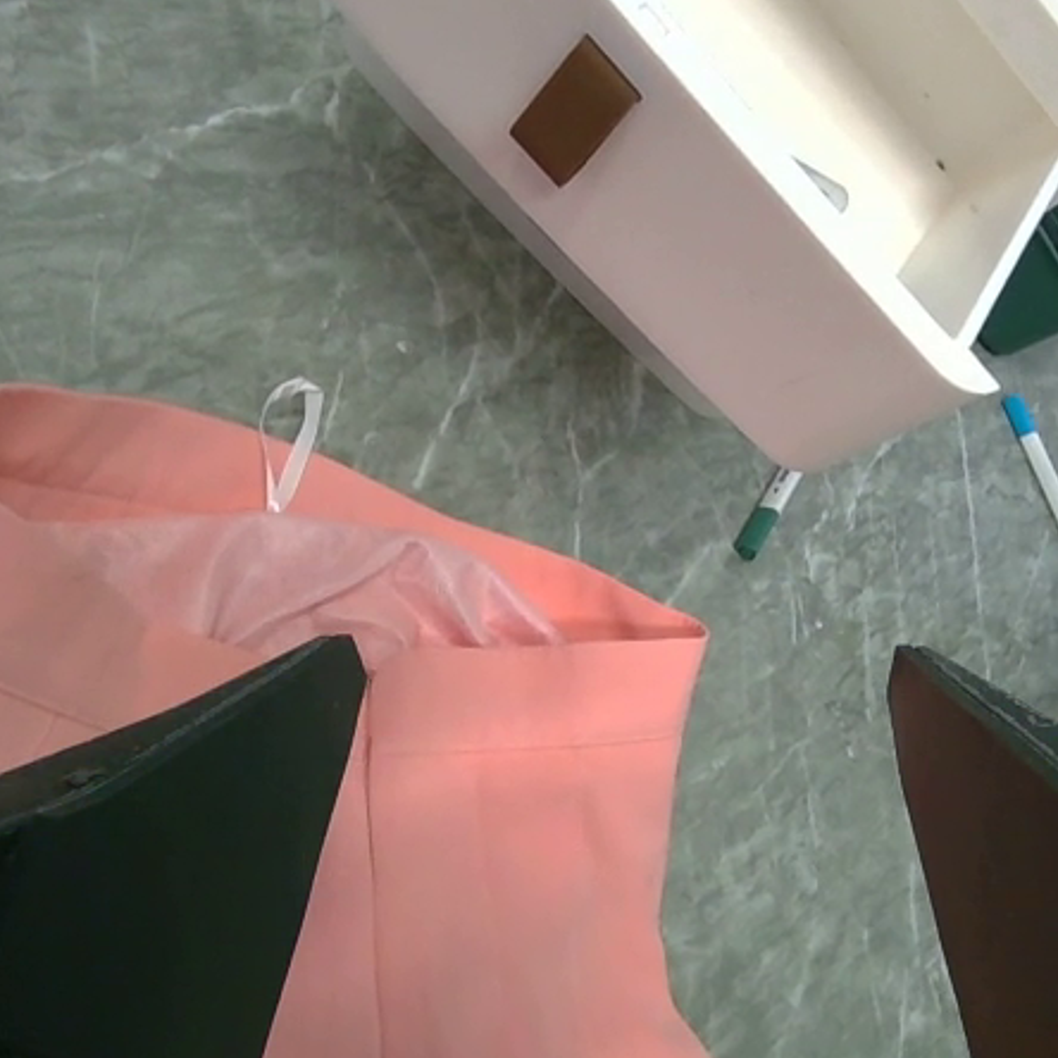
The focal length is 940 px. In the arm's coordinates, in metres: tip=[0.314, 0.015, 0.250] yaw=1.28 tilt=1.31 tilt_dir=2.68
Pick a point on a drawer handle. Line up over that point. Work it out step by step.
Drawer handle: pixel (580, 106)
Where the gripper would land: (296, 800)
Gap right in the picture ≈ 0.005 m
Gap up in the picture ≈ 0.158 m
Picture right, in the arm's axes = (cos(yaw), sin(yaw)) = (cos(1.28), sin(1.28)) = (0.287, 0.958)
Picture up, in the arm's axes = (-sin(yaw), cos(yaw)) = (-0.958, 0.287)
Move = gap right × picture right + gap up × picture up = 0.005 × (0.287, 0.958) + 0.158 × (-0.958, 0.287) = (-0.150, 0.050) m
Goal = tip + move = (0.314, 0.015) + (-0.150, 0.050) = (0.164, 0.065) m
Length of the move = √((-0.150)² + 0.050²) = 0.158 m
Already lined up (within 0.02 m)? 0.158 ≥ 0.02, so no
